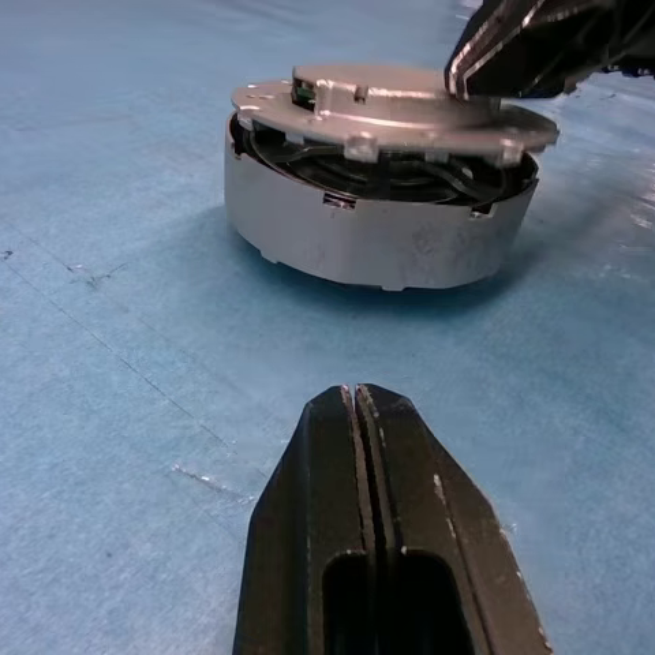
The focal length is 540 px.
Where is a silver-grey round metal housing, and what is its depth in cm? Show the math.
Position in the image: (362, 171)
Edge pixels: (225, 151), (530, 199)
Apparent size = √((530 - 225)² + (199 - 151)²) = 309 px
True size ≈ 8.4 cm
Depth = focal length · true size / apparent size = 540 · 8.4 / 309 = 14.7 cm
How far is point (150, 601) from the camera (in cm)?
8.6
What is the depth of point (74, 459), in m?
0.102
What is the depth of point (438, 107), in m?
0.136
